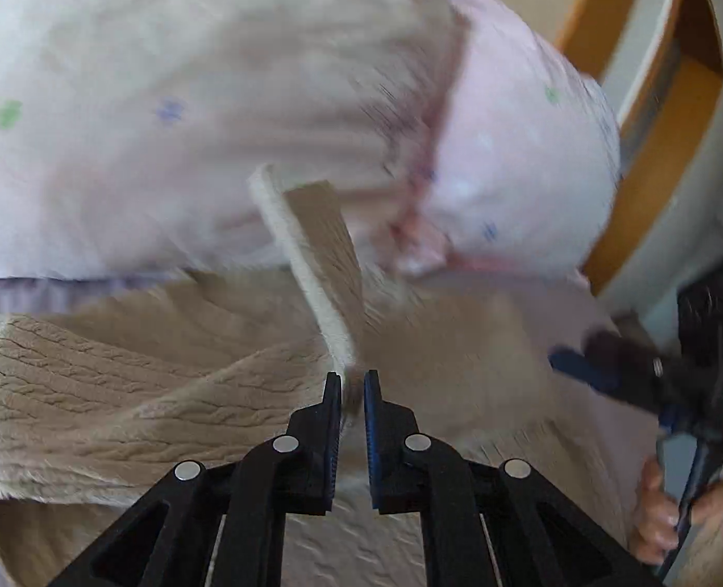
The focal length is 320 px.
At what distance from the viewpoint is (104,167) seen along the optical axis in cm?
14.6

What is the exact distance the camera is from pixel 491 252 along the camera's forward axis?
1.287 feet

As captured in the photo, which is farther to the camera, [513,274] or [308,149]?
[513,274]

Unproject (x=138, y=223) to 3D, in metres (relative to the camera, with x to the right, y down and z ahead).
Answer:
(-0.154, -0.050, 0.180)

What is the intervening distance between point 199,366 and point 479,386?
0.232 m

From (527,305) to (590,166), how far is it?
23.8 cm

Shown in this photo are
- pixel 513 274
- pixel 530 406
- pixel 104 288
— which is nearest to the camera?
pixel 104 288

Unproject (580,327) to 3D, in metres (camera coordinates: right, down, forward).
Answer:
(0.393, 0.057, 0.475)

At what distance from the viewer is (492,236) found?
367 millimetres

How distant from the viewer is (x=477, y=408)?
25.1 centimetres

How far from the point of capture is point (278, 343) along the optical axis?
23.0 cm

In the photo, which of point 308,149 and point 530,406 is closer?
point 308,149

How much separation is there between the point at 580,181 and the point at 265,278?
16.93 inches

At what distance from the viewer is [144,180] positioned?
167 millimetres

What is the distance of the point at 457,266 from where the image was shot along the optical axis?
0.410 meters

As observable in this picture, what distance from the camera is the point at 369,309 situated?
0.288 metres

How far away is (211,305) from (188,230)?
6.0 centimetres

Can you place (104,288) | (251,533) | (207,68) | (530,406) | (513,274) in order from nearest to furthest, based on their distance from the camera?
(251,533), (207,68), (104,288), (530,406), (513,274)

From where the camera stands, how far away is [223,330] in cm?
21.8

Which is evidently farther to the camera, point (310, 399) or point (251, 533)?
point (310, 399)

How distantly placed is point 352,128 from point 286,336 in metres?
0.175

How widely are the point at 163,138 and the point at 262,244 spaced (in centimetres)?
11.7

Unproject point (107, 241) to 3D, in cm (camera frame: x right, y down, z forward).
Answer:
(-18.1, -3.9, 17.4)
